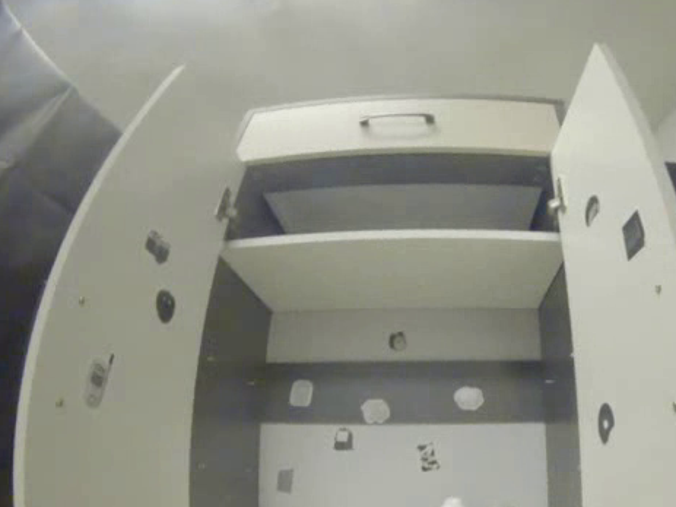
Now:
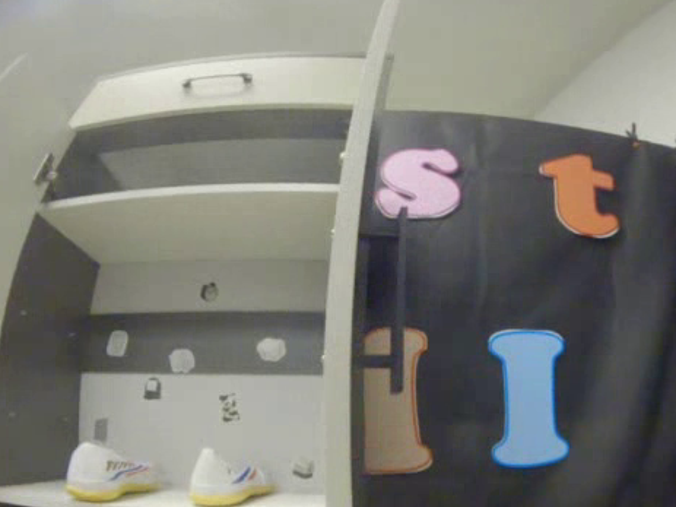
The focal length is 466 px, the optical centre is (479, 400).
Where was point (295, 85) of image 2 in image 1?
[478, 128]
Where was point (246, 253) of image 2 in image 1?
[435, 301]
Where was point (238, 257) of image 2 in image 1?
[425, 306]
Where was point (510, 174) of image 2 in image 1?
hidden
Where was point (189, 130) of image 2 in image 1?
[367, 175]
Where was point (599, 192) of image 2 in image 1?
out of view
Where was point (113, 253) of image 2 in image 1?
[290, 300]
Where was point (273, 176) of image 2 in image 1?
[451, 224]
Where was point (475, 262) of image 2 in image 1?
hidden
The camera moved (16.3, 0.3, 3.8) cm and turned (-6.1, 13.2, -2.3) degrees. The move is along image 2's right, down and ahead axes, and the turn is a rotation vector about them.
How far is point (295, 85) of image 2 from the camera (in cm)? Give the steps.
Same point in image 1: (478, 128)
Lens distortion: too large to triangulate
Estimated depth ≈ 51.5 cm
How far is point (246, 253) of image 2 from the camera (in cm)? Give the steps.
Same point in image 1: (435, 301)
Lens distortion: too large to triangulate
Estimated depth ≈ 71.7 cm
